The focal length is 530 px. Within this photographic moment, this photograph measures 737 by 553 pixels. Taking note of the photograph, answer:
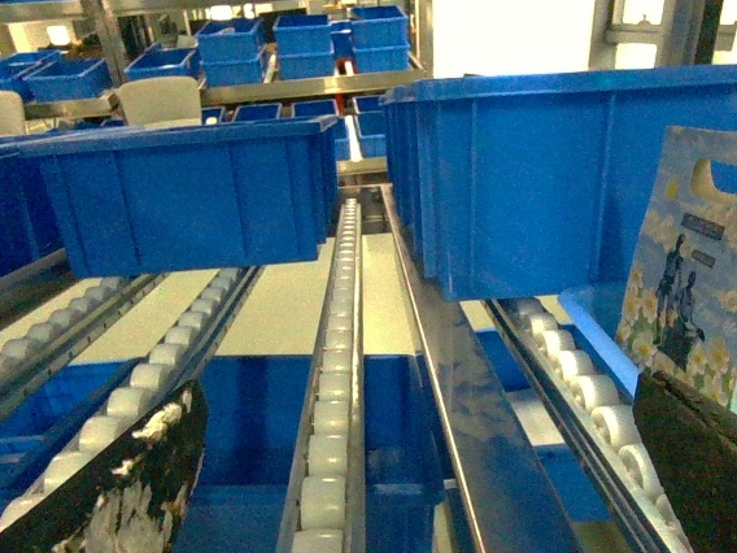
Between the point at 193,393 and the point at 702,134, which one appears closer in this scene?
the point at 193,393

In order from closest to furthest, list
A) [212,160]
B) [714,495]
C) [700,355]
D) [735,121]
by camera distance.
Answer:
[714,495], [700,355], [735,121], [212,160]

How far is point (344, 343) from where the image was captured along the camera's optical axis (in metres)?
0.438

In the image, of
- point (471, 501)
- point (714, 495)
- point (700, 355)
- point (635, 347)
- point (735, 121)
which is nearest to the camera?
point (714, 495)

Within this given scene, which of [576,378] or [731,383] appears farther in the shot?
[576,378]

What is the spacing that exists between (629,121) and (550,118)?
6.0cm

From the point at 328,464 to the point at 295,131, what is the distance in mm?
424

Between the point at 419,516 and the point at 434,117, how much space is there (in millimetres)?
409

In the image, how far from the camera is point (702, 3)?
0.785 m

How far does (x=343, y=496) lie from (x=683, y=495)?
20.6cm

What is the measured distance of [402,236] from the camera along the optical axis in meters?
0.649

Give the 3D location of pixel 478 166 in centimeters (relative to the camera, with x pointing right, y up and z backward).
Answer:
(8.1, 8.2, -38.7)

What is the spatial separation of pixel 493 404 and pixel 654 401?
19.2 centimetres

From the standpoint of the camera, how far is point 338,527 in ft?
0.842

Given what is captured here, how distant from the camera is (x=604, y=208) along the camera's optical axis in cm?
39.7

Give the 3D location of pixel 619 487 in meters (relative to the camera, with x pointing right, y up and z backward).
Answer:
(0.129, -0.108, -0.264)

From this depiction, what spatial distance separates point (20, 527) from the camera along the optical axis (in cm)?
6.5

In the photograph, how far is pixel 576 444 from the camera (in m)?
0.319

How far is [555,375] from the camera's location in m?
0.365

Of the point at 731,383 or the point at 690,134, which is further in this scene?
the point at 690,134

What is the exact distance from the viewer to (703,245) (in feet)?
0.845

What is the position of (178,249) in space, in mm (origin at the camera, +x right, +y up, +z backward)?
(-236, 34, -653)

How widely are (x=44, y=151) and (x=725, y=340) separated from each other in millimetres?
673
